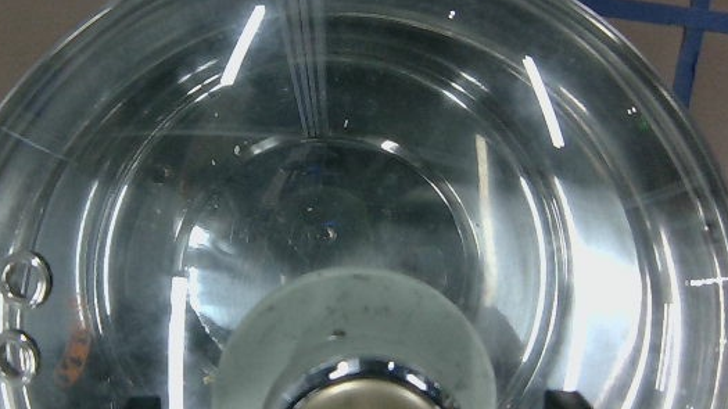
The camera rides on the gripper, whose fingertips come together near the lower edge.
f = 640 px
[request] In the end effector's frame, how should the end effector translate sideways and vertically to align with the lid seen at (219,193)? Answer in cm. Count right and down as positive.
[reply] -4.6, -3.9
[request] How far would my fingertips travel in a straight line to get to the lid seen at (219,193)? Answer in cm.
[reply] 12.6
